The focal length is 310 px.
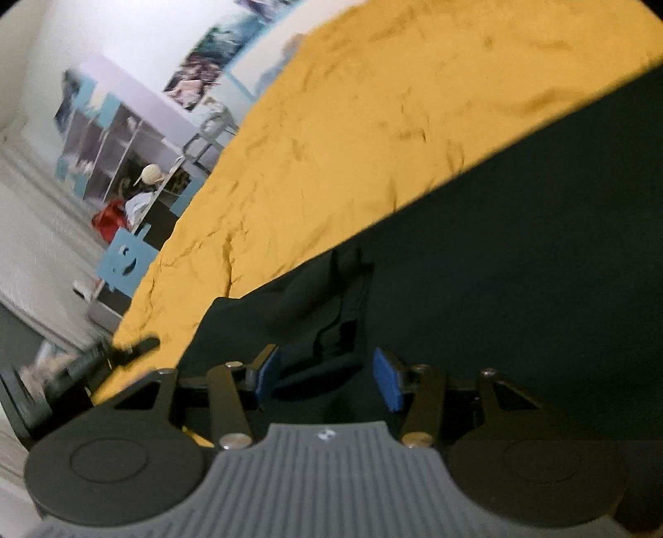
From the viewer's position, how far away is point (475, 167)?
196mm

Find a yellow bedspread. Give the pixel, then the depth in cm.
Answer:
[373, 123], 35.7 cm

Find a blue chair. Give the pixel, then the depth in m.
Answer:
[124,265], 1.660 m

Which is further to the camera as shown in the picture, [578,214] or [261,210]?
[261,210]

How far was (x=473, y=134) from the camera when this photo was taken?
0.703ft

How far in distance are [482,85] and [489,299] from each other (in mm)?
238

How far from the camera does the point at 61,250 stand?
1.912 metres

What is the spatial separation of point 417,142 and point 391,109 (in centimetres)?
11.9

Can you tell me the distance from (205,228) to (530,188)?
61.1 centimetres

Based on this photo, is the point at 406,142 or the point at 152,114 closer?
the point at 406,142

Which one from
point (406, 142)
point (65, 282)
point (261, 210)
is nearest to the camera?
point (406, 142)

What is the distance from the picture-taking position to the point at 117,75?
140.6 cm

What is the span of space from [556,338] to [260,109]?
1.161 meters

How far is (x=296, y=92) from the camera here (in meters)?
0.931

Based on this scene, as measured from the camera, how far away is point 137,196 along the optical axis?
6.472ft

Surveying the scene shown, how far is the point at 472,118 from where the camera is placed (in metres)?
0.226

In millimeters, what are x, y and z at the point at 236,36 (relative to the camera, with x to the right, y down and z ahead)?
(-559, -1450, 1389)

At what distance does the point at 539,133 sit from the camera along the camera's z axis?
0.546ft

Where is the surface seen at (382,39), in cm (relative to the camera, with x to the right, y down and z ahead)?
(15.6, -72.6, 73.3)
